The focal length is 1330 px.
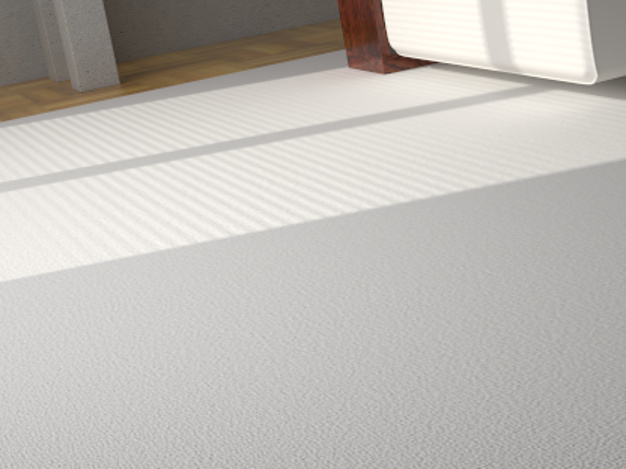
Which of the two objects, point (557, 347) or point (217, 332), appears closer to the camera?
point (557, 347)

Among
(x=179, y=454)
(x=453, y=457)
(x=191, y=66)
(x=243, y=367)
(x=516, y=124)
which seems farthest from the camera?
(x=191, y=66)

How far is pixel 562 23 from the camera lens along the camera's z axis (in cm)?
431

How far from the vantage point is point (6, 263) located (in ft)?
12.0

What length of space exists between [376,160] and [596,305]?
1659mm

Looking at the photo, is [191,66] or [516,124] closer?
[516,124]

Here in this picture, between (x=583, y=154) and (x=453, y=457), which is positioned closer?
(x=453, y=457)

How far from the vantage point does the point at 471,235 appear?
10.3 ft

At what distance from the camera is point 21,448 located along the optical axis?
2379 millimetres

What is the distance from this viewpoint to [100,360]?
108 inches

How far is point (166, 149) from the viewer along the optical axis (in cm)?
486

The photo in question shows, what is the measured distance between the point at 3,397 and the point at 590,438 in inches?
47.2

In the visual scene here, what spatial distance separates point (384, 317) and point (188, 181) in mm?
1712

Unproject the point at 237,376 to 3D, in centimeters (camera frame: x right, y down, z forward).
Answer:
(-14, 26, 252)

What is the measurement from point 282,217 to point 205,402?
4.10 feet

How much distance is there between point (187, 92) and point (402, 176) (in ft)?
8.20

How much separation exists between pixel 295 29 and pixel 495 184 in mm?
4549

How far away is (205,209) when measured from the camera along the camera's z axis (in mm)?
3860

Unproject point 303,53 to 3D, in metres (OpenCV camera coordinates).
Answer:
(-0.05, -0.93, 6.83)

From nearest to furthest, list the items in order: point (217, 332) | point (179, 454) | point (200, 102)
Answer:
1. point (179, 454)
2. point (217, 332)
3. point (200, 102)

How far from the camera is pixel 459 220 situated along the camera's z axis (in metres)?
3.28

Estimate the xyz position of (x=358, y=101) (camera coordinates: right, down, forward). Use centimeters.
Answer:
(18, -52, 517)

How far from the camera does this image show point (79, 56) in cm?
668
